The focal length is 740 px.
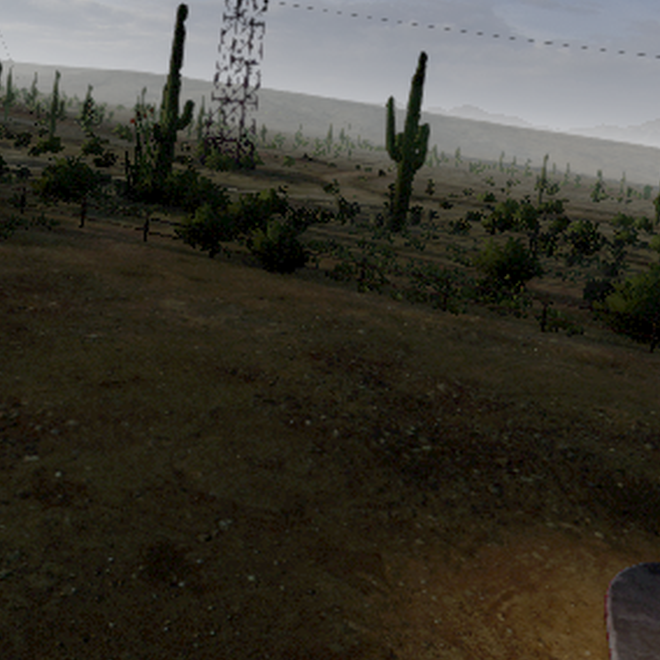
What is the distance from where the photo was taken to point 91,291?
16.3 metres

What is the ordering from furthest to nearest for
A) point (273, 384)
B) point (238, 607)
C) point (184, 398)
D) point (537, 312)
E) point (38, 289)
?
1. point (537, 312)
2. point (38, 289)
3. point (273, 384)
4. point (184, 398)
5. point (238, 607)

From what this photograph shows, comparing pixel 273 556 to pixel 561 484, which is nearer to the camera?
pixel 273 556

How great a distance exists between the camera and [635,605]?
24.8 feet

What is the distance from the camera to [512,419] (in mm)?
11880

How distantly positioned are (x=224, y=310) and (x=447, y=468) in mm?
7656

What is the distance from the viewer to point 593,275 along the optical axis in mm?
36129

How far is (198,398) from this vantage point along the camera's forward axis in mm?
10767

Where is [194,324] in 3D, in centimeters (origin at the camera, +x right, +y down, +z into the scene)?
(-264, -19, 1439)

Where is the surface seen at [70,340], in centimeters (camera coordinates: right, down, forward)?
(-436, 11, 1247)

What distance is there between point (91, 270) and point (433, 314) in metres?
8.75

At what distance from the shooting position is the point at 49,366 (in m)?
11.2

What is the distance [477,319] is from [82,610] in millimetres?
14971

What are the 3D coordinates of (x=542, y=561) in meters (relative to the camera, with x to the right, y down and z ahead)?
(2.09, 2.21, 8.09)

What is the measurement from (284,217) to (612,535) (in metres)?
29.5

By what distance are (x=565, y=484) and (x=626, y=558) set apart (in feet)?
5.11

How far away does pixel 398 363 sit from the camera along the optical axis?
14.0 m

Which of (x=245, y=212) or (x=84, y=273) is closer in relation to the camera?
(x=84, y=273)

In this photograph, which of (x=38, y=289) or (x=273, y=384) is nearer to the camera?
(x=273, y=384)

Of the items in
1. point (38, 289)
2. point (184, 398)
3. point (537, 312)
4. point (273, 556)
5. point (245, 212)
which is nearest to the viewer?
point (273, 556)

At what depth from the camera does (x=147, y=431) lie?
30.9ft

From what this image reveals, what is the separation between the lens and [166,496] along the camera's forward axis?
26.5 ft

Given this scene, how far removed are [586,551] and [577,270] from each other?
28258 mm
